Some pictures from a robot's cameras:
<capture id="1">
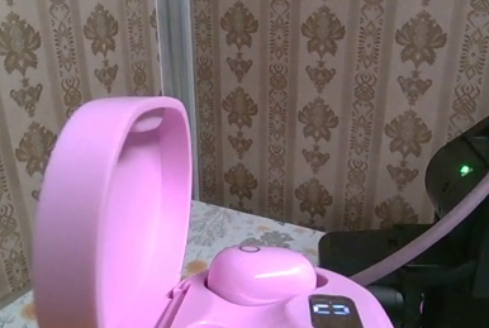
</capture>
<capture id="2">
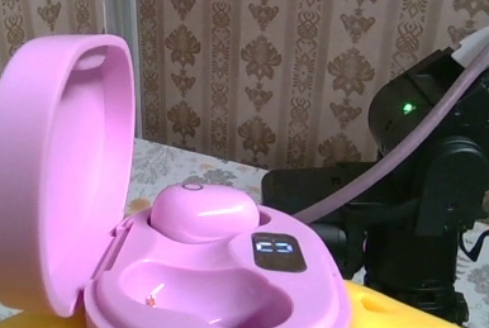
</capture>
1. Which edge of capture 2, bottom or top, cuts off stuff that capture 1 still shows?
top
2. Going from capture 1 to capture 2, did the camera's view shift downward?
yes
